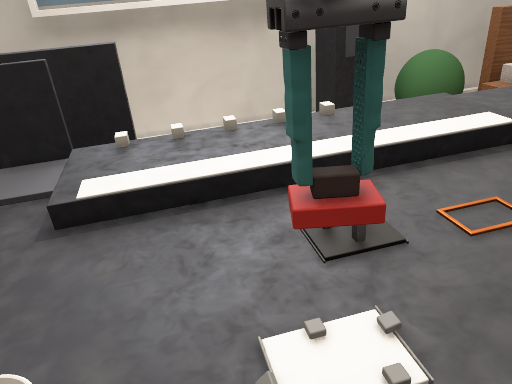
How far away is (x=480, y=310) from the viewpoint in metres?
0.456

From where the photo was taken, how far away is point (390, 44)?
3445 millimetres

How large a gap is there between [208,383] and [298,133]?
0.907 ft

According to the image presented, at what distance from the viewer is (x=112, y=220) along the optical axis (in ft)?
2.336

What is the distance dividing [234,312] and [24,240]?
16.60 inches

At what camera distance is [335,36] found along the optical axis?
2585 mm

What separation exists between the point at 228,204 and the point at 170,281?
0.732 feet

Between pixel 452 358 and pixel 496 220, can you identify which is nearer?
pixel 452 358

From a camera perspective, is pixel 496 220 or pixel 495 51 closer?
pixel 496 220

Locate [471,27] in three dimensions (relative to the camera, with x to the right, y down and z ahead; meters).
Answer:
(1.966, -1.501, 3.578)

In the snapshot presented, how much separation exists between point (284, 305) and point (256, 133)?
0.526 meters

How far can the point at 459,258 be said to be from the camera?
1.779 feet

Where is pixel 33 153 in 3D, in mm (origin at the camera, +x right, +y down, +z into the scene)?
(-541, -94, 953)

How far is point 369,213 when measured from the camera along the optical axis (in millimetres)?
293

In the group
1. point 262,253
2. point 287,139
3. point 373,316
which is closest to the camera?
point 373,316

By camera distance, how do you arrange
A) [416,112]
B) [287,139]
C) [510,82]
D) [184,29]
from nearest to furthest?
[287,139]
[416,112]
[510,82]
[184,29]

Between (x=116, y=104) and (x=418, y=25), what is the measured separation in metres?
2.893

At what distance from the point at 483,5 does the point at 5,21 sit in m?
3.871

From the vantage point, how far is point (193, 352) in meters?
0.433

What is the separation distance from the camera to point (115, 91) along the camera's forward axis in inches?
65.03

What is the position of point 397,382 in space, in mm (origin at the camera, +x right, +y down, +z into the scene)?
(131, 176, 363)

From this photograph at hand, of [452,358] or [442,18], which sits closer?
[452,358]

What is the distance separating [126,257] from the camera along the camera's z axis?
0.605 metres
